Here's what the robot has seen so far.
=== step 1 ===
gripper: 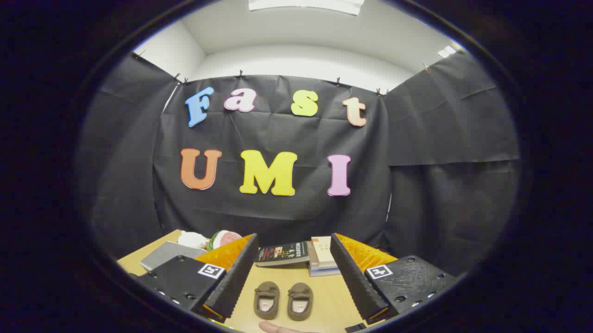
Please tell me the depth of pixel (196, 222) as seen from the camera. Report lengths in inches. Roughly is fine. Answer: Pixel (196, 222) sits about 31 inches away.
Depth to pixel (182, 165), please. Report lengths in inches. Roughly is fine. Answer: Close to 32 inches.
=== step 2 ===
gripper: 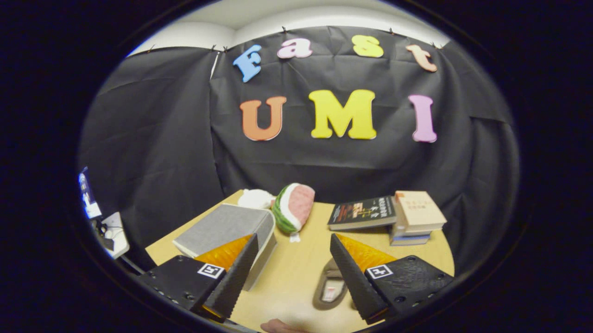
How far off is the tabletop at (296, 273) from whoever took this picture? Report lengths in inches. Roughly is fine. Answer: 13 inches or so.
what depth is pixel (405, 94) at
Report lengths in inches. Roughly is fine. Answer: The camera is 22 inches from pixel (405, 94).
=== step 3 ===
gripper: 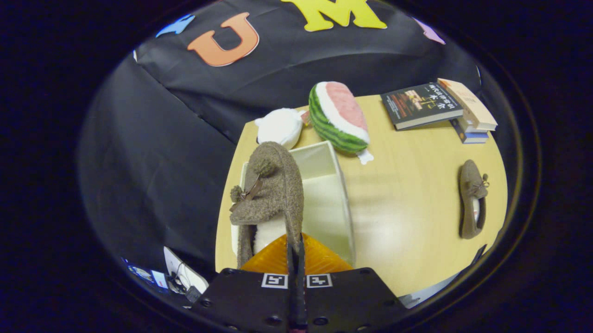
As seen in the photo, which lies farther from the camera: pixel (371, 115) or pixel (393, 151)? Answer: pixel (371, 115)
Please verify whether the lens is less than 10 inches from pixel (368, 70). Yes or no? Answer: No.
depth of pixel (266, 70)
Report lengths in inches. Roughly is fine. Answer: Approximately 20 inches.
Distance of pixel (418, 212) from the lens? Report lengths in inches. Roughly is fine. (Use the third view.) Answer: Its depth is about 10 inches.
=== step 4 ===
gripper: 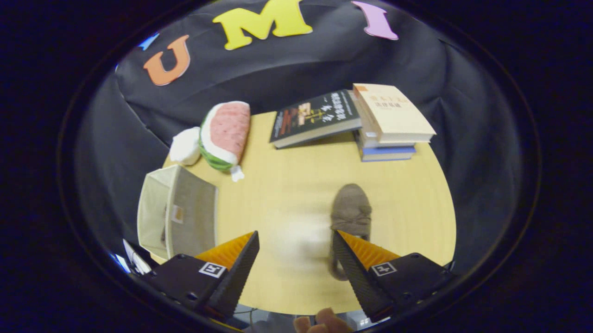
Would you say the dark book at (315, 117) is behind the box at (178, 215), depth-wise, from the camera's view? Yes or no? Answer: Yes.
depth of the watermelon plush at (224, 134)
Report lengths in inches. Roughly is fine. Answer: Depth: 15 inches.
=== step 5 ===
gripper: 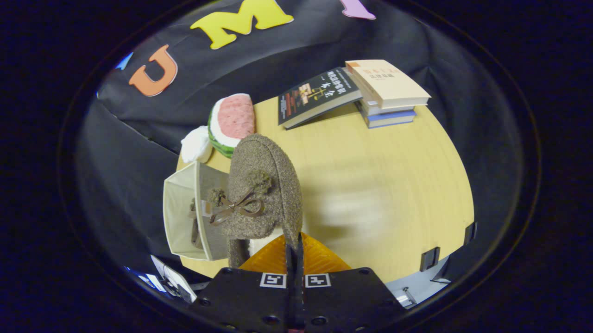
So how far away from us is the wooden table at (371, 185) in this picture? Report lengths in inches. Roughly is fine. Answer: Looks like 13 inches.
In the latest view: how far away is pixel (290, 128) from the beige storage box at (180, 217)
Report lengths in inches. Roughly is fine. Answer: About 19 inches, straight-line.
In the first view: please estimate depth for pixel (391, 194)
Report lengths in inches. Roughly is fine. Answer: It's about 38 inches away.
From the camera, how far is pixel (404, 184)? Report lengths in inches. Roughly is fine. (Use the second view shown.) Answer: It's roughly 27 inches from the lens.
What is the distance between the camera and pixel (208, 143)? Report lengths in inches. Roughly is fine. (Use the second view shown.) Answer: It's about 38 inches away.
